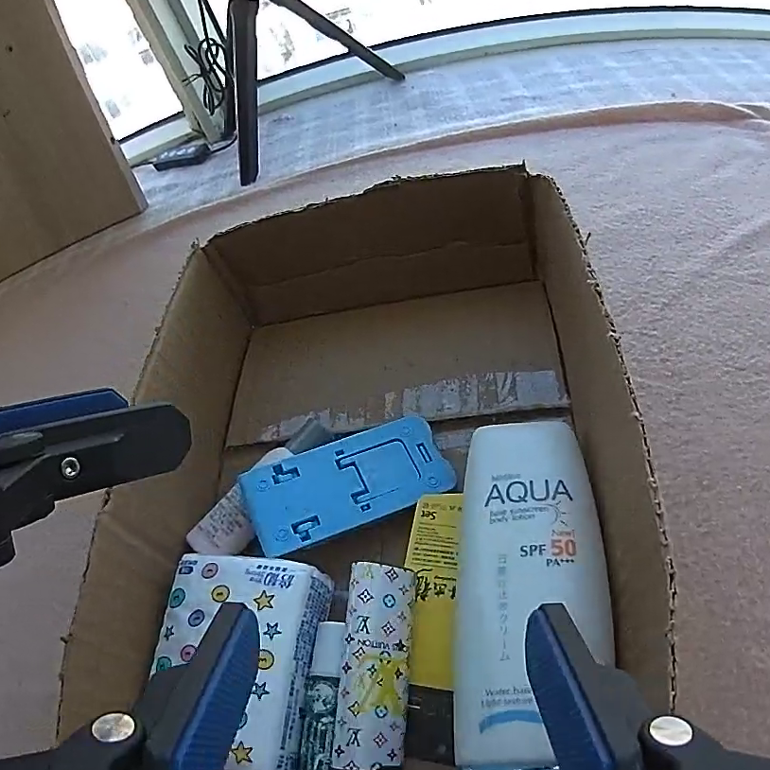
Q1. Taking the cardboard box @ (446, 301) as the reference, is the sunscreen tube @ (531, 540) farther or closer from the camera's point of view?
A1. closer

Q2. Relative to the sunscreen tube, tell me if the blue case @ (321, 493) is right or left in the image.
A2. left

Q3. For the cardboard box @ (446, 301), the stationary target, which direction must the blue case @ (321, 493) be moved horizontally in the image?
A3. right

